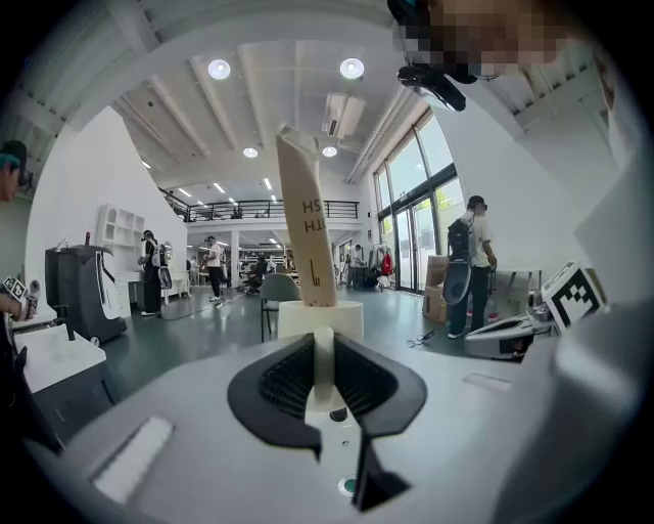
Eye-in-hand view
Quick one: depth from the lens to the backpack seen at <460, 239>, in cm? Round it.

That's 123 centimetres.

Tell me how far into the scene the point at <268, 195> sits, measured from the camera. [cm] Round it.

Roughly 785 centimetres from the viewpoint.

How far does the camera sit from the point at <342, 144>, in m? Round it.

Roughly 4.92 metres.

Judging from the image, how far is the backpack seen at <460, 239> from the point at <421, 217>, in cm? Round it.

Somewhere around 267 centimetres.

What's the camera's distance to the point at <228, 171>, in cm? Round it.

Close to 591 centimetres.

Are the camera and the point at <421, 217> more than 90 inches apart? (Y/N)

Y

